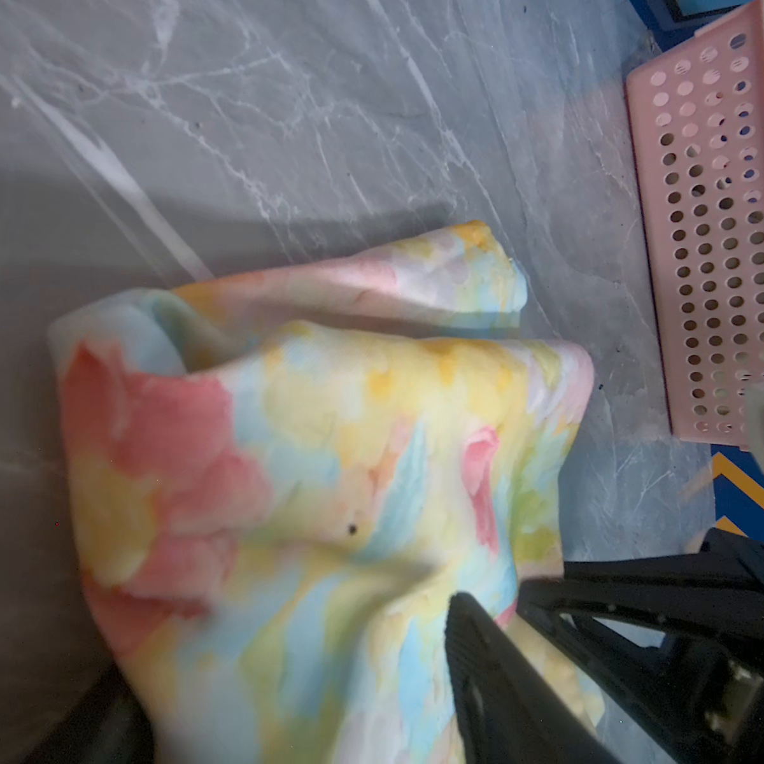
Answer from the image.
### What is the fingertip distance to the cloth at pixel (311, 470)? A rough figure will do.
0.04 meters.

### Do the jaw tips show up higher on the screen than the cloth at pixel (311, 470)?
No.

